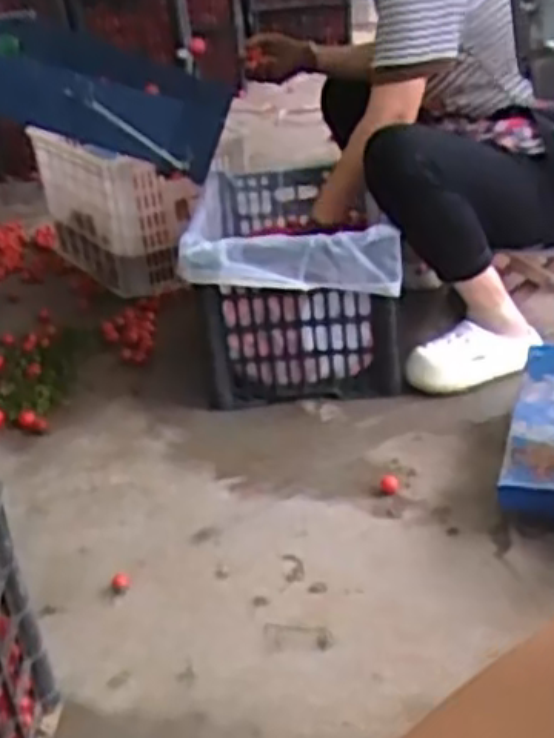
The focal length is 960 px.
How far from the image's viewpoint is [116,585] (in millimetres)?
1198

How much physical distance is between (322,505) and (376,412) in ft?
0.905

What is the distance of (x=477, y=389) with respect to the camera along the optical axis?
5.186 feet

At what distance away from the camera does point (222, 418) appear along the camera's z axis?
1541 mm

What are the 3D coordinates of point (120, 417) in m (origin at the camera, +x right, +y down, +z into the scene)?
(-0.261, 0.081, 1.616)

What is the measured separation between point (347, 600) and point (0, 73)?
88.5cm

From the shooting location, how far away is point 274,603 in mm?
1154

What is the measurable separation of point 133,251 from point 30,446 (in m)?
0.700

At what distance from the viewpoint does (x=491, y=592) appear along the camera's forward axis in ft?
3.679

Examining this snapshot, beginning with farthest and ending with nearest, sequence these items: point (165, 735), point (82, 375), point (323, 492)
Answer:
1. point (82, 375)
2. point (323, 492)
3. point (165, 735)

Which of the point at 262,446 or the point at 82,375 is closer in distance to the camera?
the point at 262,446

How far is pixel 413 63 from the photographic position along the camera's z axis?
61.17 inches

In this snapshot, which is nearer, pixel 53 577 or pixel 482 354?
pixel 53 577

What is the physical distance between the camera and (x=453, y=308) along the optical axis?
1948 millimetres

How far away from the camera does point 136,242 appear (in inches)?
82.33

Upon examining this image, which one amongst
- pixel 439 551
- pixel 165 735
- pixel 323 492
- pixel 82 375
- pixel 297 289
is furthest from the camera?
pixel 82 375

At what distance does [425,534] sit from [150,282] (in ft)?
3.353

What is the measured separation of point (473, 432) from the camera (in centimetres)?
148.3

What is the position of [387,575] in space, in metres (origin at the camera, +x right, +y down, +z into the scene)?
(0.133, 0.250, 1.151)

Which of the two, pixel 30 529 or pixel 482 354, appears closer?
pixel 30 529

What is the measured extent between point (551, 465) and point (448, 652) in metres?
0.274

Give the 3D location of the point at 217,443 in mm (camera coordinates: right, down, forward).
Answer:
(-89, 113, 1458)

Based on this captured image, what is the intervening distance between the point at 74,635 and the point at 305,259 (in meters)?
0.657
